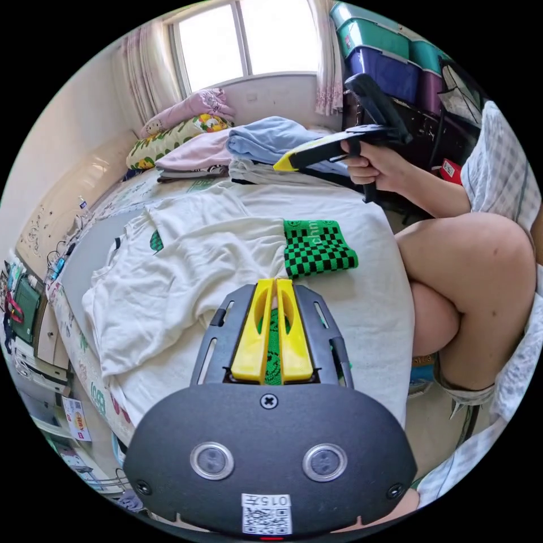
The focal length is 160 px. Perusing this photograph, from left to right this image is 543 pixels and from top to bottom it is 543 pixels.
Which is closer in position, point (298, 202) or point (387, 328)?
point (387, 328)

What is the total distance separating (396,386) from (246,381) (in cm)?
21.5

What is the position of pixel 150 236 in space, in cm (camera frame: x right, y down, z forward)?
(-35.3, -11.6, 36.3)

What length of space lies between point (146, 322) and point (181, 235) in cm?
19.3

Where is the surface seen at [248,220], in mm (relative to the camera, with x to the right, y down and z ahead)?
(-53, -115, 310)

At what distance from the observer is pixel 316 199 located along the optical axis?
1.103ft

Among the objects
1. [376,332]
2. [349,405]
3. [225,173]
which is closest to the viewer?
[349,405]

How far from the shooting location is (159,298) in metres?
0.25

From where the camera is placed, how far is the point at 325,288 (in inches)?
8.71

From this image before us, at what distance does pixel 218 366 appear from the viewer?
0.06 m

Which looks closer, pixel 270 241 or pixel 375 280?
pixel 375 280

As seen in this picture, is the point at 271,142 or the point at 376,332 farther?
the point at 271,142

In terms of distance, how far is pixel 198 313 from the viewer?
222 millimetres

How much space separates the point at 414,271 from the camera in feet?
0.68

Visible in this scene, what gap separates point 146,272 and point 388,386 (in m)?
0.48

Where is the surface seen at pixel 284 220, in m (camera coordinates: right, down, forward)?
(0.019, -0.103, 0.279)

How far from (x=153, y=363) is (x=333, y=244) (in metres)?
0.34

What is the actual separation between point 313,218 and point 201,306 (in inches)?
10.36

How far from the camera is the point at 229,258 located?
26.3 centimetres

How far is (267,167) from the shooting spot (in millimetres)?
421

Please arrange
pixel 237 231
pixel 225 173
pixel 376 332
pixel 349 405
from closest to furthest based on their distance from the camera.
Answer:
pixel 349 405 → pixel 376 332 → pixel 237 231 → pixel 225 173

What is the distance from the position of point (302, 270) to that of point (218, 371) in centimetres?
17.5

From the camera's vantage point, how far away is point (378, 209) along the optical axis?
0.31 metres
